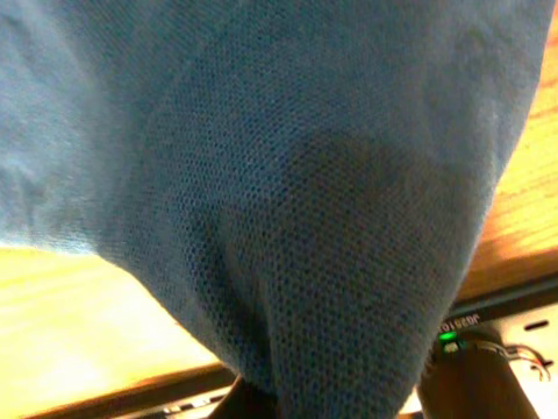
Q1. How far is point (29, 178) from where the picture was taken (cm)?
A1. Measured from the camera, point (29, 178) is 23.4 centimetres away.

Q2. Which is nearer to us in this shot, point (474, 367) or point (503, 44)?
A2. From the camera's viewpoint, the closer of point (474, 367) and point (503, 44) is point (503, 44).

Q3. What's the depth to point (35, 326) (cm)?
A3. In camera coordinates, point (35, 326) has a depth of 29.2 centimetres.

Q4. Depth estimate for point (535, 20), please. Give it in cm.
A4. The z-distance from the camera to point (535, 20) is 17.1 centimetres.

Q5. Any idea how far point (35, 326) is from point (503, 44) (cm)?
A5. Point (35, 326) and point (503, 44) are 35.4 centimetres apart.

Q6. distance camera point (464, 19)
Give it in cm.
A6. Point (464, 19) appears at a camera distance of 16.2 centimetres.

Q7. depth of point (507, 169)
Give it in cm.
A7. Seen from the camera, point (507, 169) lies at a depth of 21.1 centimetres.

